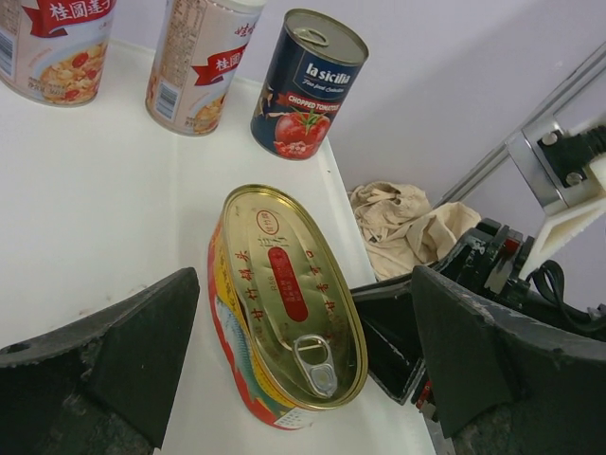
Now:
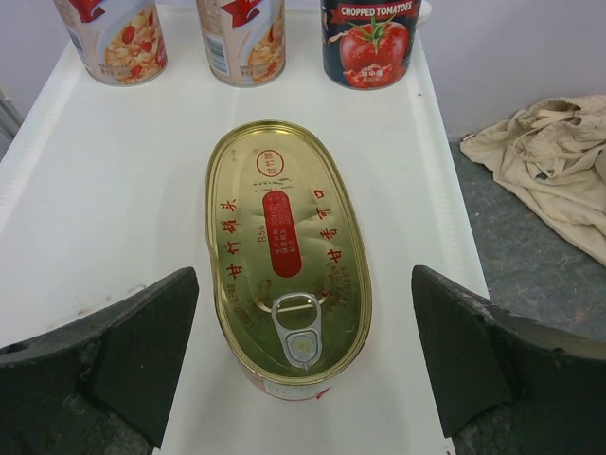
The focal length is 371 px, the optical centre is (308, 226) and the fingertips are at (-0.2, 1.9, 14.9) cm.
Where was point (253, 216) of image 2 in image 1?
[263, 267]
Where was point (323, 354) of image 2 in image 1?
[338, 384]
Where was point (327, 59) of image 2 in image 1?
[259, 127]
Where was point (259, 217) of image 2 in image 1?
[268, 269]
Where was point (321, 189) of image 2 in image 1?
[310, 250]
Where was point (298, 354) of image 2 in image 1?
[320, 385]
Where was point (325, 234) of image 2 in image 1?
[320, 288]
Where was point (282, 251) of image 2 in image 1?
[291, 300]
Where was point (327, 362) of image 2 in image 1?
[342, 390]
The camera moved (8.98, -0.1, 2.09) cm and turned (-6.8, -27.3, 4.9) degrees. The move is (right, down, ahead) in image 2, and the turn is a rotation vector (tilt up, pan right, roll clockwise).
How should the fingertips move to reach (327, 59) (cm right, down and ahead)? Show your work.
Match in image 1: (259, 127)
Lens distortion: small
Corrected for the turn = (259, 127) rotated by (6.8, 27.3, -4.9) degrees = (432, 68)
Shift in x = 432 - 327 = 105 px
Pixels from centre = 432 - 308 = 124 px
Depth = (focal length * move right - pixels from centre * move ahead) / shift = (371 * 8.98 - 124 * 2.09) / 105 = (3331.58 - 259.16) / 105 = 3072.42 / 105 = 29.3 cm
Right of the camera: about 1.4 cm
Down from the camera: about -13.3 cm
Offset = (right, down, depth) - fingertips = (1.4, -13.3, 29.3) - (-0.2, 1.9, 14.9) = (1.6, -15.2, 14.4) cm
Between the fingers? no
